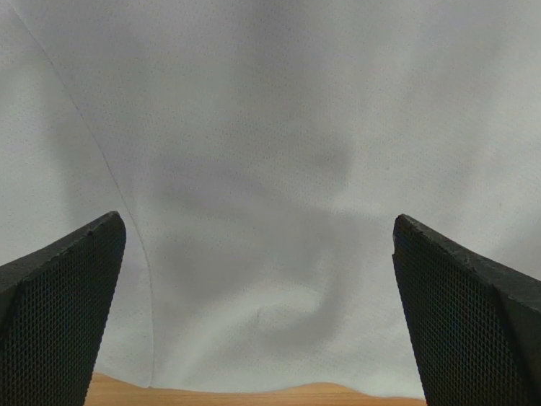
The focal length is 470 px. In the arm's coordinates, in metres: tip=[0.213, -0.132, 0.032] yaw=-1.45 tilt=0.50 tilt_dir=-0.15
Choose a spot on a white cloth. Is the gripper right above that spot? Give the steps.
White cloth: at (267, 74)
Where the gripper would land: (247, 190)
Gap right in the picture ≈ 0.007 m
Gap up in the picture ≈ 0.043 m
Picture right, in the arm's axes = (cos(yaw), sin(yaw)) = (cos(-1.45), sin(-1.45)) = (0.121, -0.993)
Picture up, in the arm's axes = (-sin(yaw), cos(yaw)) = (0.993, 0.121)
Move = gap right * picture right + gap up * picture up = 0.007 * (0.121, -0.993) + 0.043 * (0.993, 0.121) = (0.044, -0.002) m
New position = tip + move = (0.213, -0.132) + (0.044, -0.002) = (0.257, -0.134) m
Distance to move = sqrt(0.044^2 + (-0.002)^2) = 0.044 m
Lined up (within 0.02 m)? 0.044 >= 0.02, so no
